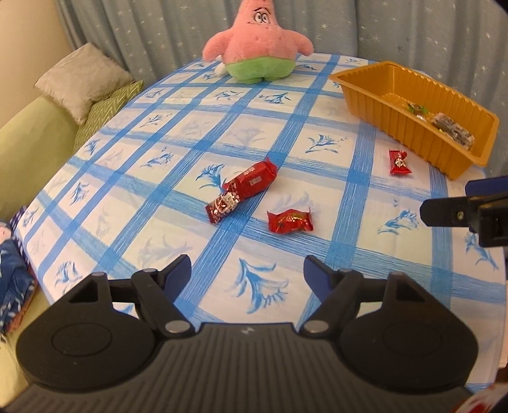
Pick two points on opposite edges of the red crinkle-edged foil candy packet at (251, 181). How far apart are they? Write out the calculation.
True span ≈ 5.4 cm
Edges: (237, 191), (276, 166)
Span in the image = sqrt((276 - 237)^2 + (191 - 166)^2) = 46 px
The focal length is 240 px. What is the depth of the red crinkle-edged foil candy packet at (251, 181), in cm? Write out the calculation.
Depth = focal length * true span / span in the image = 240 * 5.4 / 46 = 28.2 cm
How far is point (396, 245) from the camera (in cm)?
20.3
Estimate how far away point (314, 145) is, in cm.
32.2
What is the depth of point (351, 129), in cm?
33.5
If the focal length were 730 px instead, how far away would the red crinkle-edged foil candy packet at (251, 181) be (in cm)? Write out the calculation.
Depth = focal length * true span / span in the image = 730 * 5.4 / 46 = 85.7 cm
